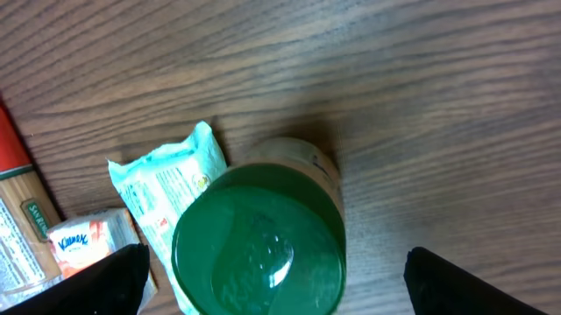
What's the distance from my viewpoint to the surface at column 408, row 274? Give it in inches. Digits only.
3.7

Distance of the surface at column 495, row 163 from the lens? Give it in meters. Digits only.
0.157

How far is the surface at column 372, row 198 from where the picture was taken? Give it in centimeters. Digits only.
17.5

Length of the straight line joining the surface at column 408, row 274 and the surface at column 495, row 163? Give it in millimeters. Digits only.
106

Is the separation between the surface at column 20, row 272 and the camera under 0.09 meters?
No

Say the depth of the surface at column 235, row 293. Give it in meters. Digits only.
0.107

